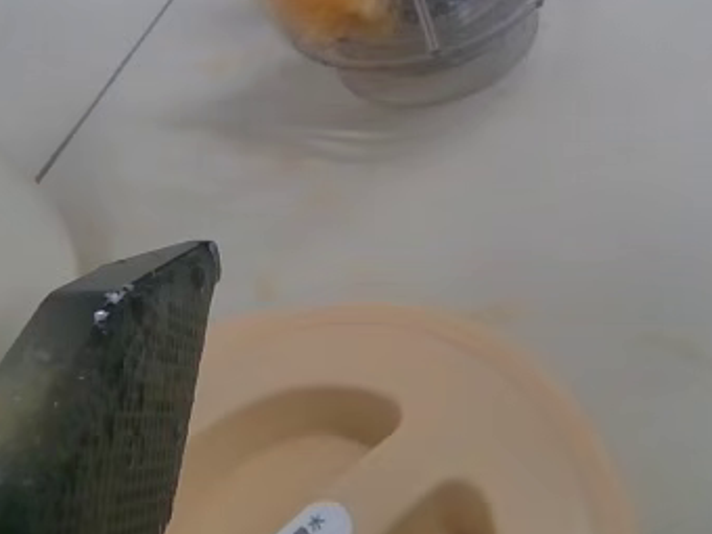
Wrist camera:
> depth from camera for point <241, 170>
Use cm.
28 cm.
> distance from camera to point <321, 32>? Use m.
0.24 m.
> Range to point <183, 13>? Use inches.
13 in.
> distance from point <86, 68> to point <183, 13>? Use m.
0.04 m.
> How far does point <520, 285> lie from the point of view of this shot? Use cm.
21 cm.
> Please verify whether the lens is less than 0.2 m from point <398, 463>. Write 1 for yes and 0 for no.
1
